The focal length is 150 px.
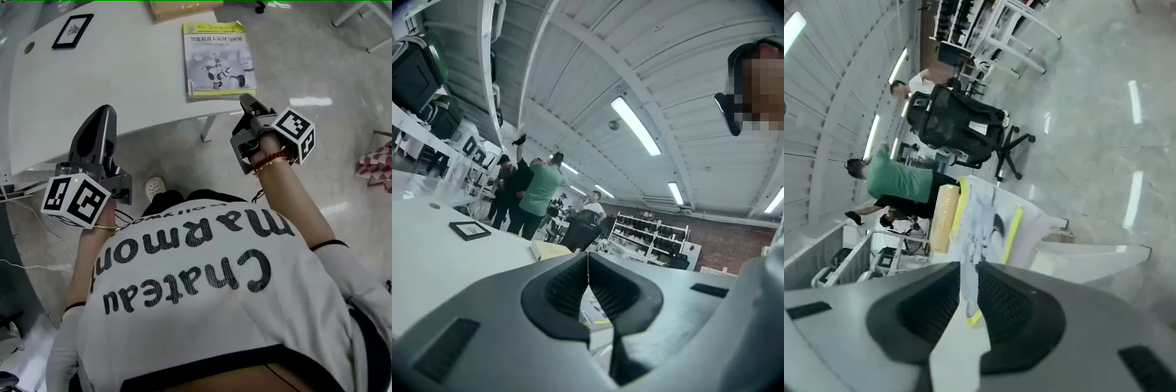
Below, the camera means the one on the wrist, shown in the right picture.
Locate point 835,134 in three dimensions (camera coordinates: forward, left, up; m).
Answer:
(2.005, 2.761, 1.160)

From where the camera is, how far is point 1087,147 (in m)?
0.843

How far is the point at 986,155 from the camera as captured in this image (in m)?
1.307

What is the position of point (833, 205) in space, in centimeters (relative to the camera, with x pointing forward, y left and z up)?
(254.8, 334.0, -24.9)

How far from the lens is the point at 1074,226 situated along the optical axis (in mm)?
846

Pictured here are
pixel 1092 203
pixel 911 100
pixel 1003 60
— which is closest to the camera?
pixel 1092 203

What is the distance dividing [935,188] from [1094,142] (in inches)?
56.78

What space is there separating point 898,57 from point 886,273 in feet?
17.337

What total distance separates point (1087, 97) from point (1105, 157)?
0.516 metres

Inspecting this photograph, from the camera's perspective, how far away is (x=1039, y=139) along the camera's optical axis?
1.307 m

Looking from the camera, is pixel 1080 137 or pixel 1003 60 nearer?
pixel 1080 137

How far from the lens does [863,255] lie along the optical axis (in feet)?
4.505

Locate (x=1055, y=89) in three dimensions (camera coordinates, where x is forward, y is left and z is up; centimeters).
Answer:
(117.4, -74.1, 101.1)

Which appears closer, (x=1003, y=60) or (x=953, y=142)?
(x=953, y=142)

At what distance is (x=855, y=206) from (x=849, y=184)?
27.84 inches

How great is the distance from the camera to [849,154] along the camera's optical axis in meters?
2.767

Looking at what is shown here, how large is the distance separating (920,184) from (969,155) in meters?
0.602

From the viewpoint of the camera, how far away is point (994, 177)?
1973 mm

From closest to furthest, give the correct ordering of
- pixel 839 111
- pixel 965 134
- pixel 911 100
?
1. pixel 911 100
2. pixel 965 134
3. pixel 839 111

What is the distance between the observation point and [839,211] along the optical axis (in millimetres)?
2733

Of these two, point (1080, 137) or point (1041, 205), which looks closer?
point (1080, 137)

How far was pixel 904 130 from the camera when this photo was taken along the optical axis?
4.634 m

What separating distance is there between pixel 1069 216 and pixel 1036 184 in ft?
1.407
